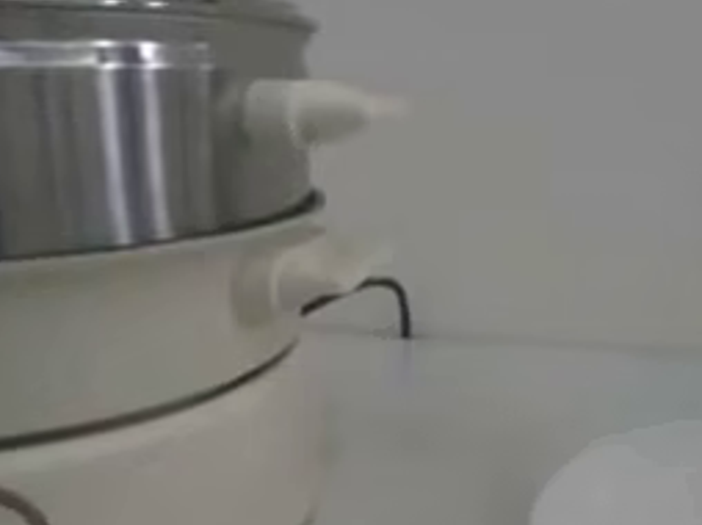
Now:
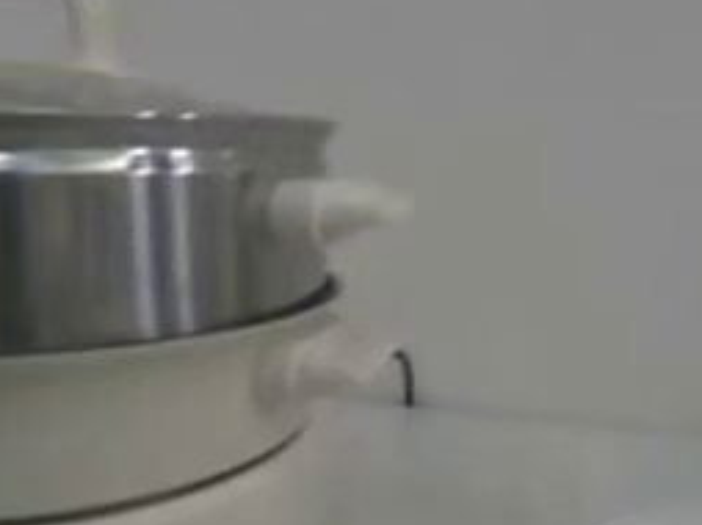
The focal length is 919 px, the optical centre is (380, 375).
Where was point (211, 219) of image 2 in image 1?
[184, 118]
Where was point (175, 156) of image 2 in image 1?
[143, 49]
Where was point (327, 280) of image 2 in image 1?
[310, 193]
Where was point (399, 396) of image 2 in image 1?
[395, 330]
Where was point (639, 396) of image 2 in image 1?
[636, 322]
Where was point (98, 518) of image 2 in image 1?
[79, 437]
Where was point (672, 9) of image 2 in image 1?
out of view
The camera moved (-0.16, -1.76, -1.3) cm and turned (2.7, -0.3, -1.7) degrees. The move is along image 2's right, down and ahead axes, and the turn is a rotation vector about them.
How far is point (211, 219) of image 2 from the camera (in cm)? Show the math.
Same point in image 1: (184, 118)
Lens distortion: small
Corrected for the turn = (184, 118) rotated by (-2.7, 0.3, 1.7) degrees = (198, 159)
Parallax in y = 159 - 219 = -60 px
Pixels from centre = 159 - 375 = -216 px
Depth = (focal length * move down - pixels from centre * move ahead) / parallax = (919 * (-1.76) - (-216) * (-1.3)) / (-60) = (-1617.44 - 280.8) / (-60) = -1898.24 / (-60) = 31.6 cm
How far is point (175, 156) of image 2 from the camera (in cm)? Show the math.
Same point in image 1: (143, 49)
Lens distortion: small
Corrected for the turn = (143, 49) rotated by (-2.7, 0.3, 1.7) degrees = (161, 91)
Parallax in y = 91 - 156 = -65 px
Pixels from centre = 91 - 375 = -284 px
Depth = (focal length * move down - pixels from centre * move ahead) / parallax = (919 * (-1.76) - (-284) * (-1.3)) / (-65) = (-1617.44 - 369.2) / (-65) = -1986.64 / (-65) = 30.6 cm
